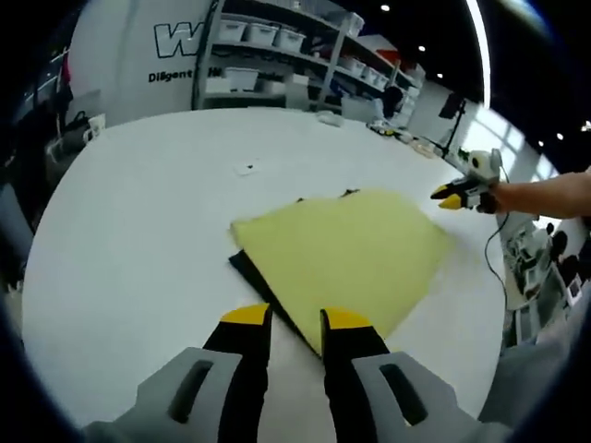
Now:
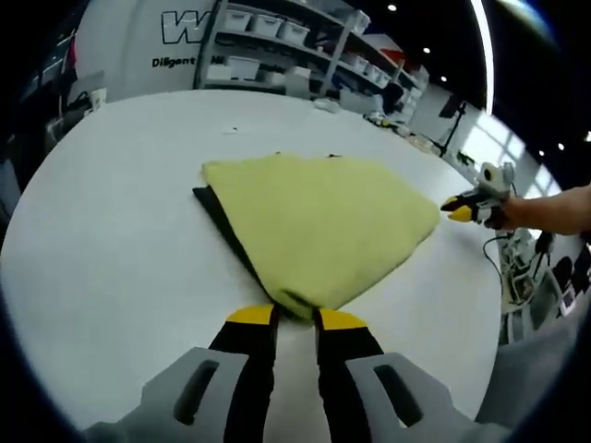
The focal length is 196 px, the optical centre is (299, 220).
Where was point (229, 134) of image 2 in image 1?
[245, 175]
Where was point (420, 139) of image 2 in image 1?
[423, 143]
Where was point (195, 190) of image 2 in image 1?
[231, 259]
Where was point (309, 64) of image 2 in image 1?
[306, 70]
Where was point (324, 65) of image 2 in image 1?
[322, 71]
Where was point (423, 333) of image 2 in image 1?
[434, 360]
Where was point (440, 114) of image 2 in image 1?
[440, 114]
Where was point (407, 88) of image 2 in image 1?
[404, 88]
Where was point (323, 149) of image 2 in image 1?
[339, 181]
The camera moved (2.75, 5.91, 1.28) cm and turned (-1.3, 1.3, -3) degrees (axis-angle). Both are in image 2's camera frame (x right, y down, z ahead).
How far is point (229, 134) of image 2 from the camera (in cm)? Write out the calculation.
In image 1: (245, 175)
Lens distortion: too large to triangulate
Estimated depth ≈ 31.6 cm
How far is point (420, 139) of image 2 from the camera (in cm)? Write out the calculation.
In image 1: (423, 143)
Lens distortion: too large to triangulate
Estimated depth ≈ 136.2 cm
